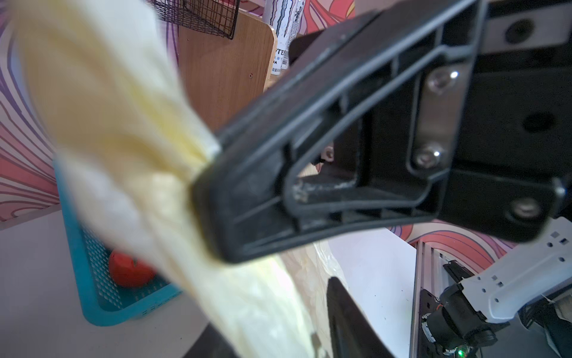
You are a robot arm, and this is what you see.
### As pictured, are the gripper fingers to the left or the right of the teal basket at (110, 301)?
Right

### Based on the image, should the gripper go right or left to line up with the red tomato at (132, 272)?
Left

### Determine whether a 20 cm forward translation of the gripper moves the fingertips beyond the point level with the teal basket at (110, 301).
Yep

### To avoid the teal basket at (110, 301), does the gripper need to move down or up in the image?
Up

